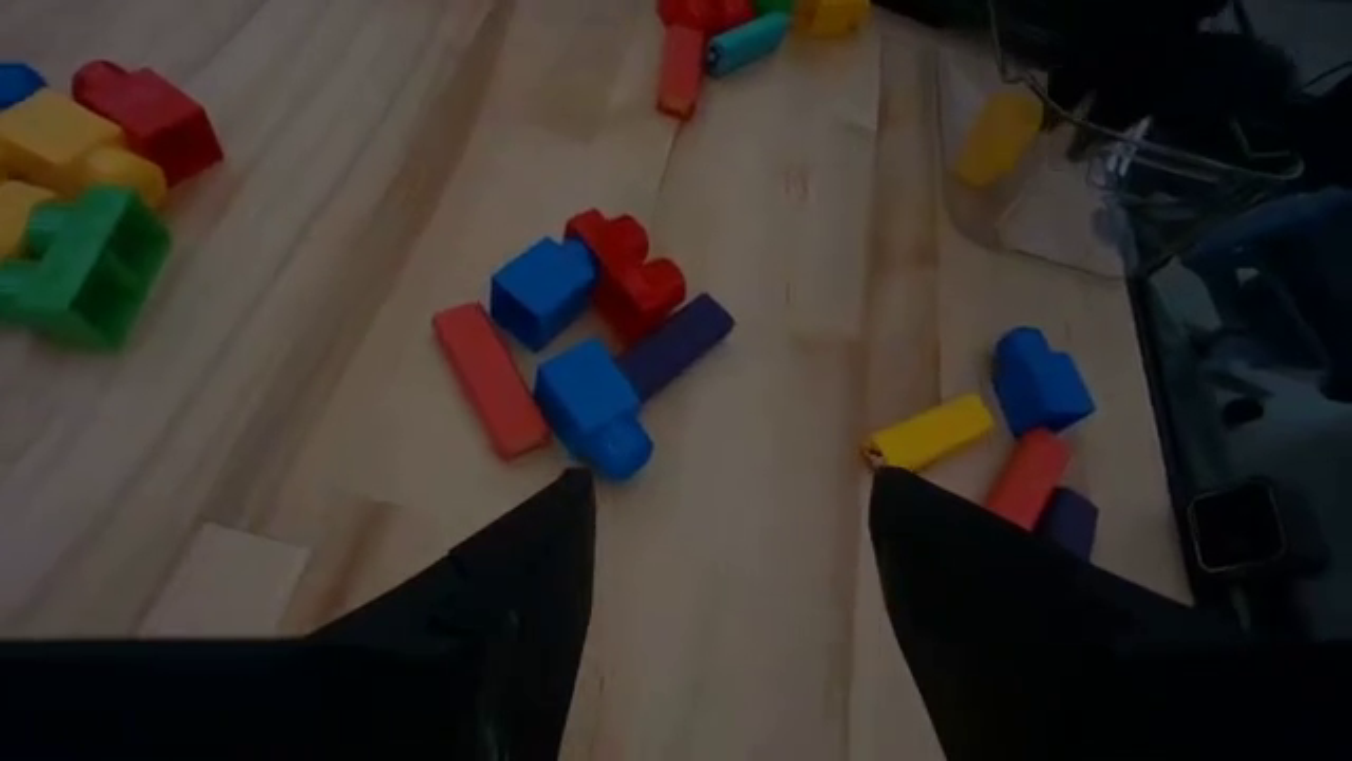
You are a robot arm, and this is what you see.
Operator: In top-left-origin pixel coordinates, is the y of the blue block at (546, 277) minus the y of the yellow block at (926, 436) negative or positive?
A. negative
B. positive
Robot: A
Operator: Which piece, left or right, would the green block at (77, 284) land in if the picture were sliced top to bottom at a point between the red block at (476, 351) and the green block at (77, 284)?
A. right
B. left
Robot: B
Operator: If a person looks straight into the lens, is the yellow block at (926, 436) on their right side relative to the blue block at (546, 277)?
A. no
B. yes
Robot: A
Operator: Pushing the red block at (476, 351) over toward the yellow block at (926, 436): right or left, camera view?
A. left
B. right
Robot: B
